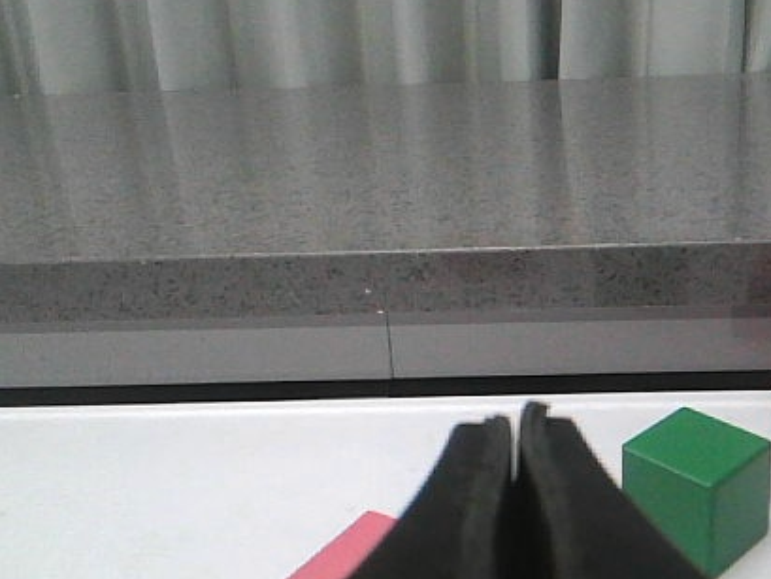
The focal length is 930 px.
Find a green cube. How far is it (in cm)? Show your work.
Location: (696, 472)
Endpoints: (657, 424), (761, 536)
Size in pixels = √((761 - 657)² + (536 - 424)²) = 153 px
Actual size ≈ 6.7 cm
Depth = focal length · actual size / size in pixels = 930 · 6.7 / 153 = 40.7 cm
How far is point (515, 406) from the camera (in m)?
0.550
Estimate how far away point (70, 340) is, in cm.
56.5
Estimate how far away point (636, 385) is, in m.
0.571
